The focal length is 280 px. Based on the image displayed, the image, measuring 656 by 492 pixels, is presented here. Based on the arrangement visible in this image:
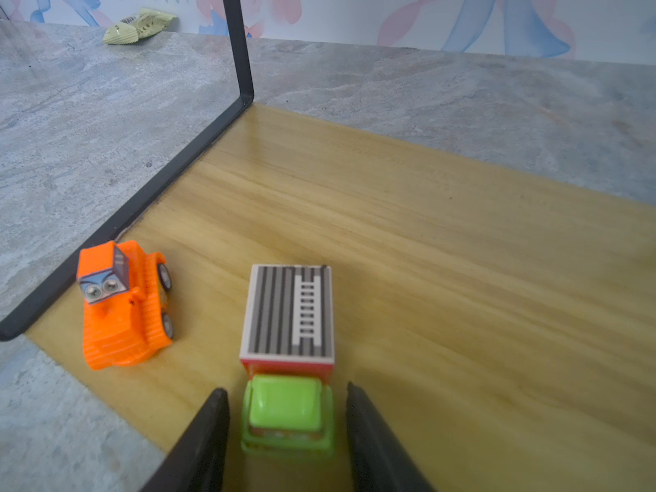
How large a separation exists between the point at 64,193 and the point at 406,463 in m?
0.23

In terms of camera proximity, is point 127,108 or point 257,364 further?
point 127,108

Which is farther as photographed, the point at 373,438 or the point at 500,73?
the point at 500,73

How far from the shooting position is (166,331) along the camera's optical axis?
102 mm

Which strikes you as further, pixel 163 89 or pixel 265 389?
pixel 163 89

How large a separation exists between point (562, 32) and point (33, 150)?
49.3 centimetres

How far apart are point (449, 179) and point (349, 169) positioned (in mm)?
59

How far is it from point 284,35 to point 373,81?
15.9cm

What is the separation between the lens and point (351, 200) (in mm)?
161

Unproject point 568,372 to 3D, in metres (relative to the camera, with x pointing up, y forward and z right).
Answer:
(-0.044, 0.118, 0.088)

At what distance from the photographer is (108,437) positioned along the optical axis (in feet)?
0.32

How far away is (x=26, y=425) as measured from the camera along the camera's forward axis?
0.310ft

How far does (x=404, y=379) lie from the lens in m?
0.11

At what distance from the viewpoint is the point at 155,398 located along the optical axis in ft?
0.32

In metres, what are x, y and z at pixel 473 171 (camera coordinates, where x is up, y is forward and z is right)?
(0.042, 0.181, 0.085)

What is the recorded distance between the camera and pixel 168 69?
26.7cm

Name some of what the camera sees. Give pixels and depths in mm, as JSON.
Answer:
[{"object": "green truck", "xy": [289, 314], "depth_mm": 81}]

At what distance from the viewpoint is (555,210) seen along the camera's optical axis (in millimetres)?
166
